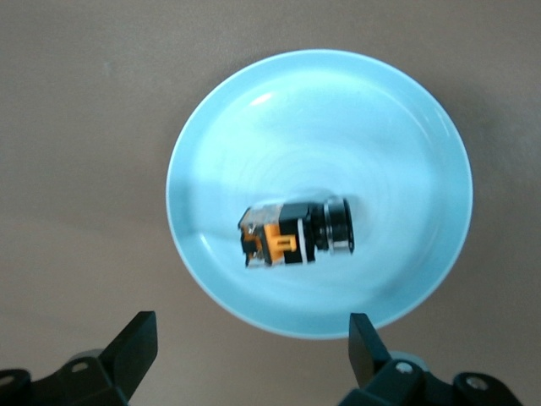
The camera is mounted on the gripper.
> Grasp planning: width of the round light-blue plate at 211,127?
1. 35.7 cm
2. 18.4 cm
2
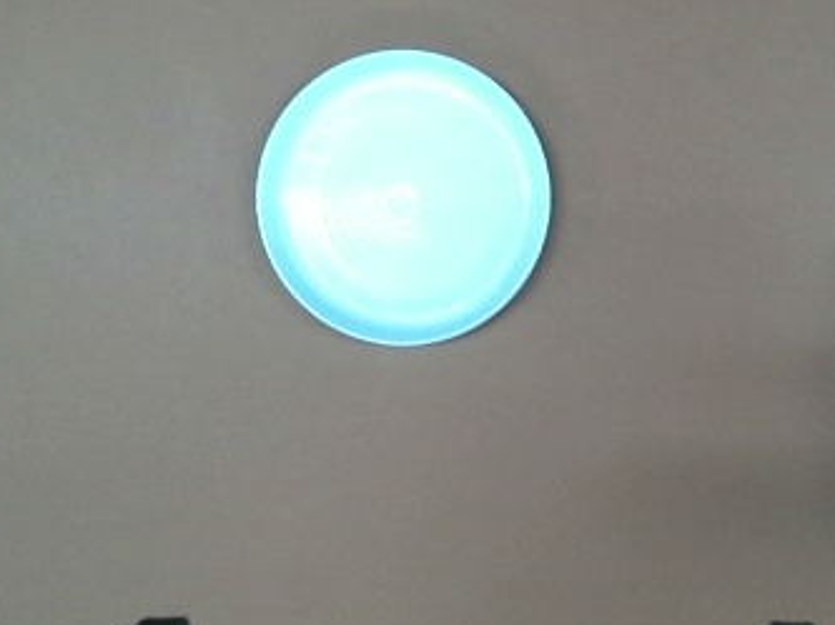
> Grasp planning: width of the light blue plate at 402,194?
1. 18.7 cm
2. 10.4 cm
1
